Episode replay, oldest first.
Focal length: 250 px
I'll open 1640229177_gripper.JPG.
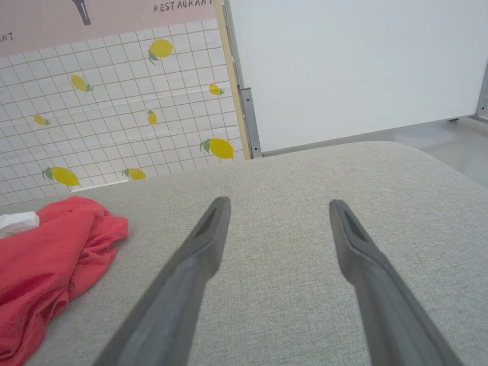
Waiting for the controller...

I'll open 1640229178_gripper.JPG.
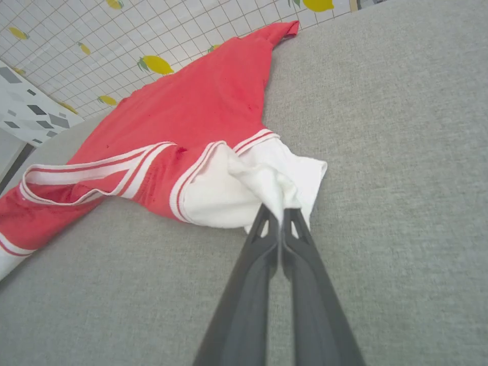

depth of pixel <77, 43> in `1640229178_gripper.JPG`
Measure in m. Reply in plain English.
About 0.912 m.
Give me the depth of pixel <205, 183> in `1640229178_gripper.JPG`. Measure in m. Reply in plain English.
I'd estimate 0.165 m.
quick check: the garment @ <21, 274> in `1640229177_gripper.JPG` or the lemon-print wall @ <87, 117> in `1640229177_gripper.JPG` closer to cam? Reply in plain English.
The garment, by the look of it.
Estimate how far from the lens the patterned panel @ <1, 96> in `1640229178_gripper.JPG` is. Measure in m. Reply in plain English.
Estimated at 1.200 m.
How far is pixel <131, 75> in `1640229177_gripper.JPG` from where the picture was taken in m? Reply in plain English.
It's 0.830 m away.
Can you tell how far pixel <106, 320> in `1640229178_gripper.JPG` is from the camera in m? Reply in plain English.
It's about 0.205 m away.
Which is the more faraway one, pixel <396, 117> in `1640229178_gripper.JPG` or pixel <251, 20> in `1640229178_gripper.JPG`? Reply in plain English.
My answer is pixel <251, 20> in `1640229178_gripper.JPG`.
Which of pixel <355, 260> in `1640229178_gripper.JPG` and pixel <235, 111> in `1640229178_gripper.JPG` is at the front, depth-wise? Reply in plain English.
Pixel <355, 260> in `1640229178_gripper.JPG`, it seems.
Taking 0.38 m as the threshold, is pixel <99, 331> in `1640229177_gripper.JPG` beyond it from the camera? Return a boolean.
False
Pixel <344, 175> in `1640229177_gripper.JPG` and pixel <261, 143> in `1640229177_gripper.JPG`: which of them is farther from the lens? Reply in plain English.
Pixel <261, 143> in `1640229177_gripper.JPG`, it's more distant.
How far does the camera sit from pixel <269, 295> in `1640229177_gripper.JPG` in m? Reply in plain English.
0.212 m.
